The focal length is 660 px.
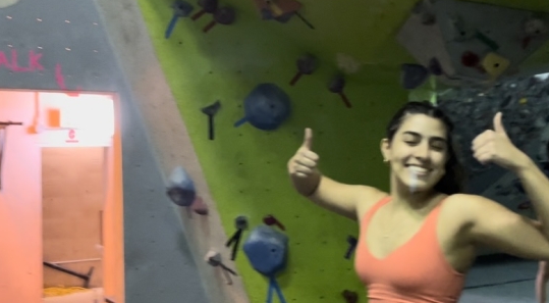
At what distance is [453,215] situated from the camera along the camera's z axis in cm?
138

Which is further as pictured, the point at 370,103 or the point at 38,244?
the point at 38,244

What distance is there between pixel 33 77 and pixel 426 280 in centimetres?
163

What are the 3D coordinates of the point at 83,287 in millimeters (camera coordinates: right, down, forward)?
(-1640, 1161, 5687)

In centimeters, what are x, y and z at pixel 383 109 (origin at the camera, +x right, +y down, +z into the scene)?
(46, -18, 275)

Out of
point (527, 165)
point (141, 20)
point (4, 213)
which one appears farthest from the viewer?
point (4, 213)

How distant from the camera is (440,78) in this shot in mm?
2382

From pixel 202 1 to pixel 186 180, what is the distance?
0.65 m

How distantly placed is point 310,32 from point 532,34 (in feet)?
2.57

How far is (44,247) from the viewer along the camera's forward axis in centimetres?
550

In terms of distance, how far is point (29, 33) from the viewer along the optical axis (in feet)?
7.77

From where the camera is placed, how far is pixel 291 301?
2544 mm

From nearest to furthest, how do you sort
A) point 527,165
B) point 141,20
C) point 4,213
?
point 527,165 → point 141,20 → point 4,213

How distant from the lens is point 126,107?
251 centimetres

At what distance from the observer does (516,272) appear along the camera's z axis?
597 cm

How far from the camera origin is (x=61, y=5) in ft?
7.98

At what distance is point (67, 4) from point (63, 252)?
361 cm

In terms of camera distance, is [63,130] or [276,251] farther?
[63,130]

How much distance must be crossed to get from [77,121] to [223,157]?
2.47 meters

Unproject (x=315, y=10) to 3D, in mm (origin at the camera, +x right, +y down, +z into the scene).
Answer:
(142, -489, 2285)

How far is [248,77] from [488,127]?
306 cm

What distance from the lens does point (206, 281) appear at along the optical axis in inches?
101

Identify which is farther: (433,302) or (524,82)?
(524,82)
